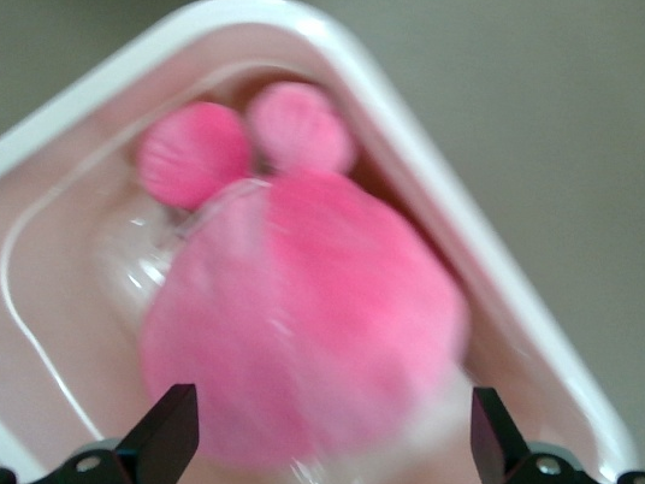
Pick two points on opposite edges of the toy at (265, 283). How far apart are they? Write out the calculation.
Actual size ≈ 18.4 cm
Opposite edges: (156, 125), (375, 442)
Size in the image = sqrt((375 - 156)^2 + (442 - 125)^2) = 385 px
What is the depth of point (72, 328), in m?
0.291
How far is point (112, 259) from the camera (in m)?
0.308
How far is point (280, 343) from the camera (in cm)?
19.2
